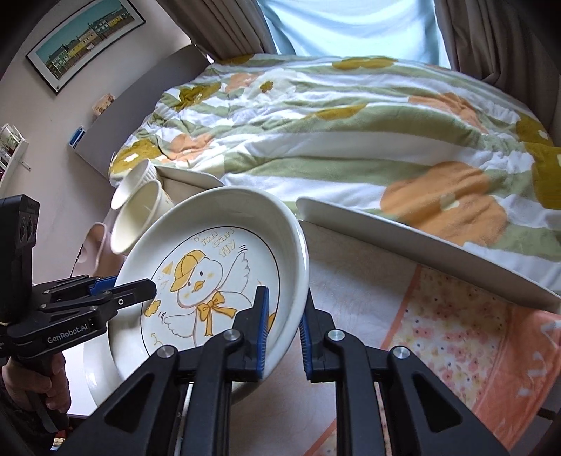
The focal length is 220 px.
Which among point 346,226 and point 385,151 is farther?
point 385,151

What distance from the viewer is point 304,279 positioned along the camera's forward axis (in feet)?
0.320

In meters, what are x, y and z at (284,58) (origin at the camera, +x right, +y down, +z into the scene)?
(0.016, -0.977, 0.859)

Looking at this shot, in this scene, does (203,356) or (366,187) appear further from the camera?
(366,187)

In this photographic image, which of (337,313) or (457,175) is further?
(457,175)

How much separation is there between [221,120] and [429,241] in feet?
2.832

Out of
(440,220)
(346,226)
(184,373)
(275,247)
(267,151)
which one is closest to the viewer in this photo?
(184,373)

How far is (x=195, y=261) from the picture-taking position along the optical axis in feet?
0.525

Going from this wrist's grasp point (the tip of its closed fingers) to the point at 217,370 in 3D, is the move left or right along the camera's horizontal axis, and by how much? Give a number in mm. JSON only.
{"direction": "left", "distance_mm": 22}

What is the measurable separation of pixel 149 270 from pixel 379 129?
1.539 feet

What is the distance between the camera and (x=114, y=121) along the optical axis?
768mm

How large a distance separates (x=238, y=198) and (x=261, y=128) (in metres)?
0.554

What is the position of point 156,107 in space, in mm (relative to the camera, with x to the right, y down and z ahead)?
(-652, -690, 830)

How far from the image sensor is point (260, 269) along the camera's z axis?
13.6cm

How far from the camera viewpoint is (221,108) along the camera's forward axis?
31.10 inches

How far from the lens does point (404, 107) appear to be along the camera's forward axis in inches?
13.39

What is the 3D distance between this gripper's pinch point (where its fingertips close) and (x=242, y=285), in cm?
2.8

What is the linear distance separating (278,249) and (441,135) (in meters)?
0.466

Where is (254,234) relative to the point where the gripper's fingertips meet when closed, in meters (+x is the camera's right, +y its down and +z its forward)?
(-0.019, -0.040, 0.020)

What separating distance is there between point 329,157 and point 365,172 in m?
0.088

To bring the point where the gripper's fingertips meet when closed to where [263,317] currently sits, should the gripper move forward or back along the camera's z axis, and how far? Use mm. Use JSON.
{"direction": "back", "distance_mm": 38}

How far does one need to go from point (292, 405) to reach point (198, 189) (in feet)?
0.902

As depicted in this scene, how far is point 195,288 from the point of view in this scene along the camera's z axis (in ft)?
0.487

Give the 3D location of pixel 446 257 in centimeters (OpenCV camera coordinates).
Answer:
(11.5, 1.2, 11.8)

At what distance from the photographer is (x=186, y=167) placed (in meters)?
0.663

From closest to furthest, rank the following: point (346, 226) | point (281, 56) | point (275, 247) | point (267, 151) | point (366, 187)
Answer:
point (275, 247) → point (346, 226) → point (366, 187) → point (267, 151) → point (281, 56)

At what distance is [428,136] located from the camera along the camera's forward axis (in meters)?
0.347
